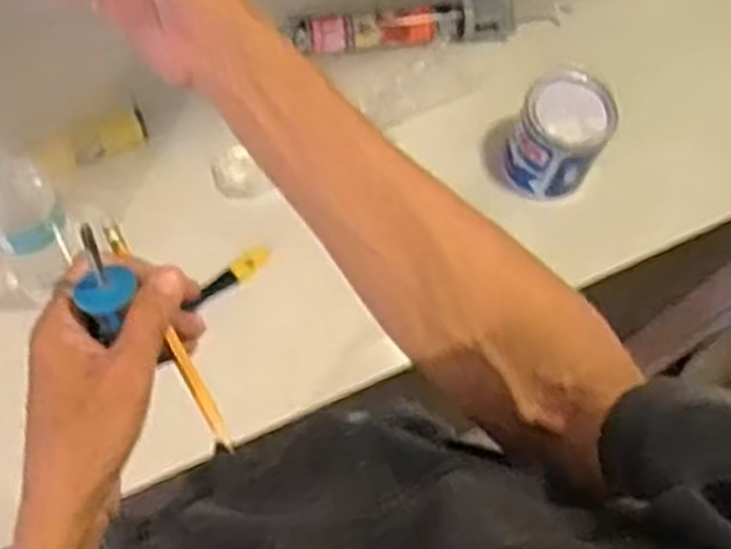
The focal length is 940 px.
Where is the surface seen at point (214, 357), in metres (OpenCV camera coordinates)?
(-0.163, 0.088, 1.012)

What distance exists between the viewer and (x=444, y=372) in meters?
0.458

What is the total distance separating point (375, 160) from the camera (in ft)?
1.494

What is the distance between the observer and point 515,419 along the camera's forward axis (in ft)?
1.447

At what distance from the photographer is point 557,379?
432mm

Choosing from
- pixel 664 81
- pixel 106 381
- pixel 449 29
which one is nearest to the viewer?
pixel 106 381

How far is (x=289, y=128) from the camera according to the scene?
460mm

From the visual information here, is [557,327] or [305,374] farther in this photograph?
[305,374]

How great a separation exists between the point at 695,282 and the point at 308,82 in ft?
4.077

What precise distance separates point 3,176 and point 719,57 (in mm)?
993

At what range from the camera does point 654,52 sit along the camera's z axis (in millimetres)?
1380

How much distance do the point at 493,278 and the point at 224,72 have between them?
16.6 cm

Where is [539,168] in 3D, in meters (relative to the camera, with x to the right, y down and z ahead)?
(0.192, -0.118, 1.051)

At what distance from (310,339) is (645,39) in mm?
720

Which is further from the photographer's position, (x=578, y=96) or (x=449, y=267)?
(x=578, y=96)

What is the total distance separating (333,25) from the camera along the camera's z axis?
1140mm

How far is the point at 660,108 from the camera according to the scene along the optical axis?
4.666 feet

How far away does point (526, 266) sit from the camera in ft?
1.454

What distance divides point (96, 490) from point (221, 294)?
62.3 cm

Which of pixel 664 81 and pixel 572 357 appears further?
pixel 664 81

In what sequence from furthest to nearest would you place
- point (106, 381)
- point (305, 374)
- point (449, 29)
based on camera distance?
point (449, 29)
point (305, 374)
point (106, 381)

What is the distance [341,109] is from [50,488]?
22.0 centimetres

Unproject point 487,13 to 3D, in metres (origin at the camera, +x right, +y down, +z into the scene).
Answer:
(0.154, -0.331, 1.190)
